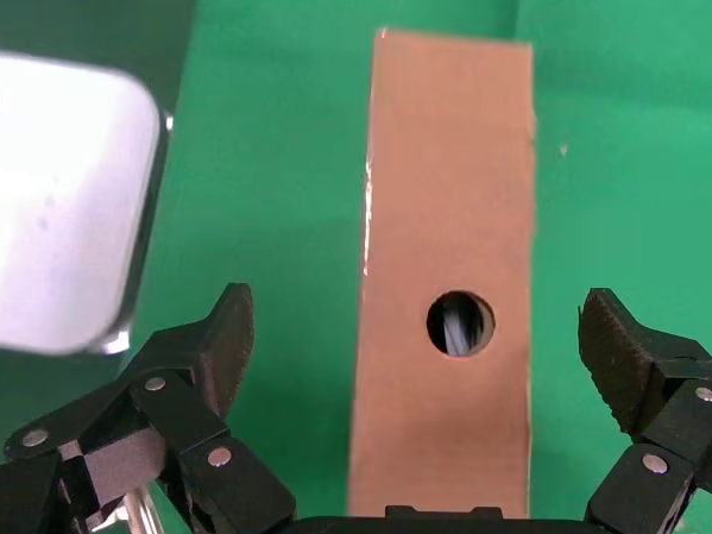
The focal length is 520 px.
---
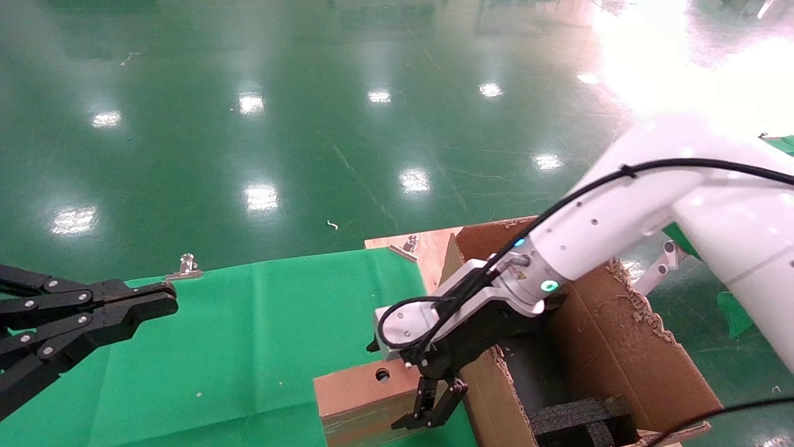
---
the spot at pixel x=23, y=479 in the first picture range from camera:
8 cm
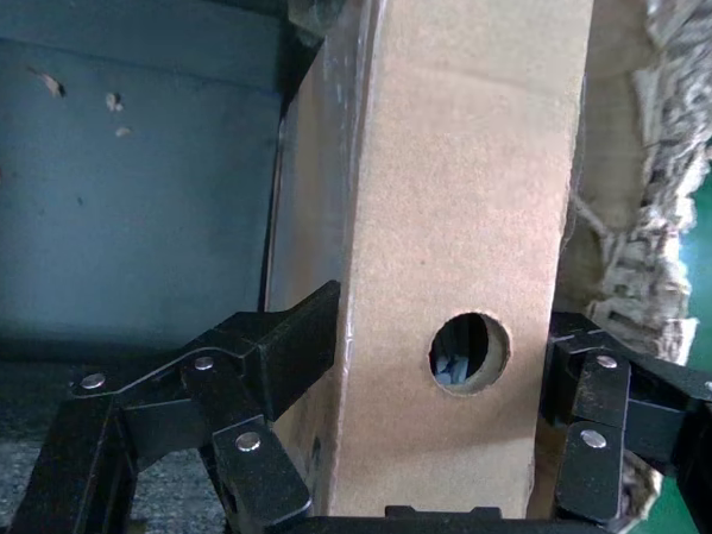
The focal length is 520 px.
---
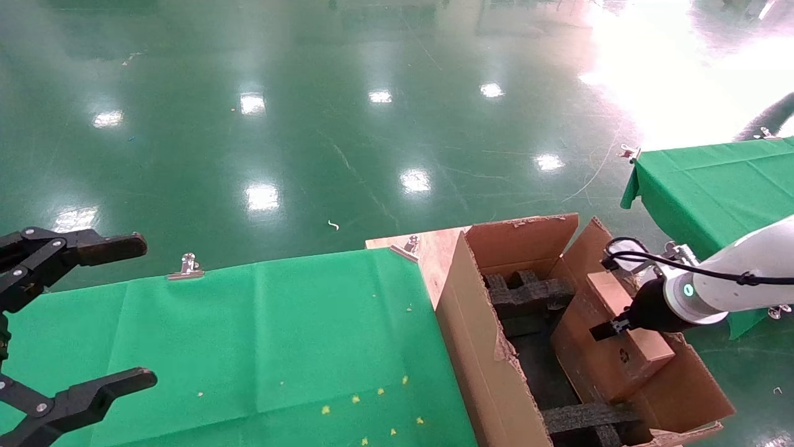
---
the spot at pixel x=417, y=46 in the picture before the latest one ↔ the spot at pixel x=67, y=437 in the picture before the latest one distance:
10 cm
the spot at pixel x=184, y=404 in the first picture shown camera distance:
10 cm
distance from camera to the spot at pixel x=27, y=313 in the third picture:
32 cm
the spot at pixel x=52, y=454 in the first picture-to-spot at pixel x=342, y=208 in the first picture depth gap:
30 cm
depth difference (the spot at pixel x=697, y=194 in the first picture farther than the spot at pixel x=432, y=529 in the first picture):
30 cm
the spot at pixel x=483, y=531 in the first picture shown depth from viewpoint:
7 cm
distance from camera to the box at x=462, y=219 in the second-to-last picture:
12 cm
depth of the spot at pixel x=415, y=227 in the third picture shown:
12 cm
